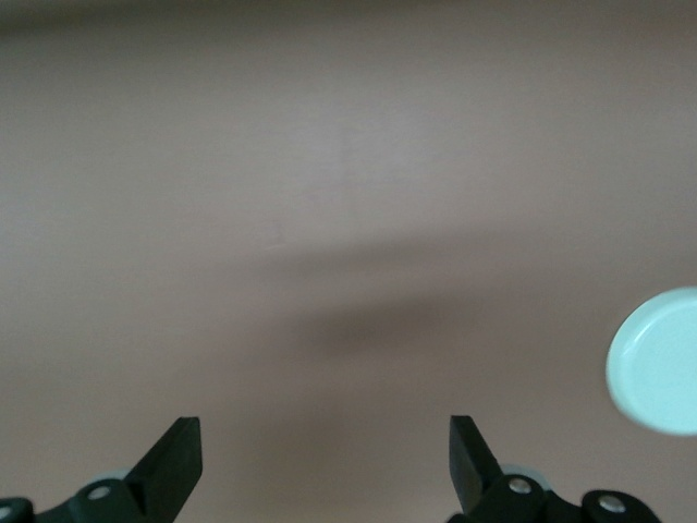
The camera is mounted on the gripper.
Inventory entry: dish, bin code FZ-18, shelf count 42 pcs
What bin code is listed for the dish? FZ-18
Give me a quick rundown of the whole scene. The camera looks at a mostly bare greyish-brown surface with soft shadows and a faint glare. A pale turquoise round dish is partly cut off at the right edge. Two black gripper fingers with screws poke in along the bottom.
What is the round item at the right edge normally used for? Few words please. most likely serving or holding food
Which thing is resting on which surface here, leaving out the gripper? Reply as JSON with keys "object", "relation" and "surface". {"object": "pale turquoise round dish", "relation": "on", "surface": "plain greyish-brown surface"}
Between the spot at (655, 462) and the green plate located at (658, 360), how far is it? approximately 14.0 cm
